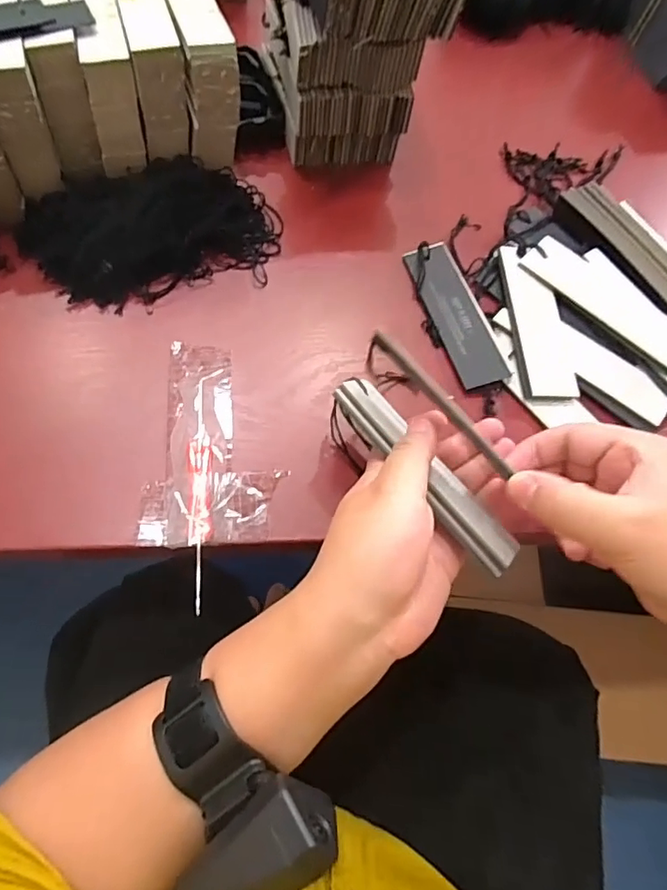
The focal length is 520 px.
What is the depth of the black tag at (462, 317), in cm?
37.7
